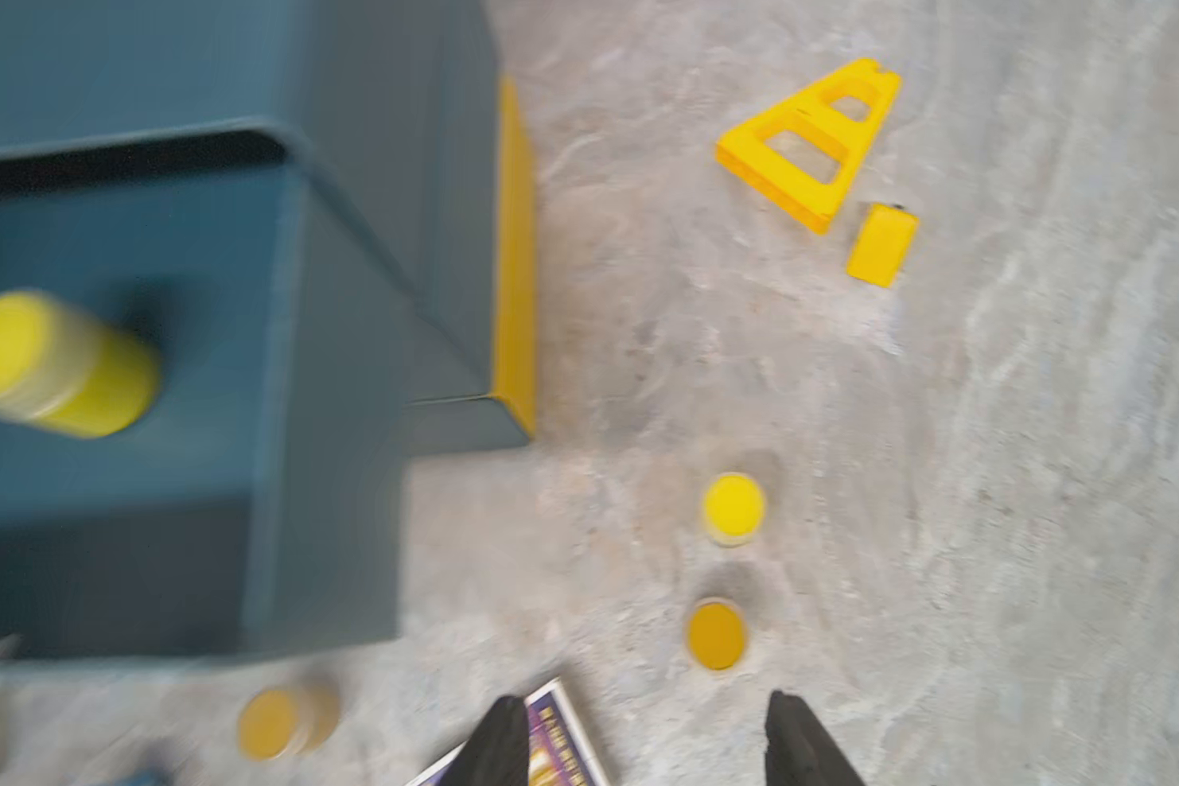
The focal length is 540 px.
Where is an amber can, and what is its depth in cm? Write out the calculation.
Location: (717, 634)
Edge pixels: (686, 634), (748, 634)
Size in pixels = 748 − 686 = 62 px
True size ≈ 3.2 cm
Distance from the camera = focal length × true size / size in pixels = 540 × 3.2 / 62 = 27.9 cm
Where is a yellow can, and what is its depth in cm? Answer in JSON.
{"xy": [733, 507], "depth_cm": 29.0}
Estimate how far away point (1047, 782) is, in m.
0.260
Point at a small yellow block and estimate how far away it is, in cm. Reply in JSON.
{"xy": [883, 247], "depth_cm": 34.1}
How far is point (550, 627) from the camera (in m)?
0.300
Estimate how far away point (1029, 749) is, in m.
0.265
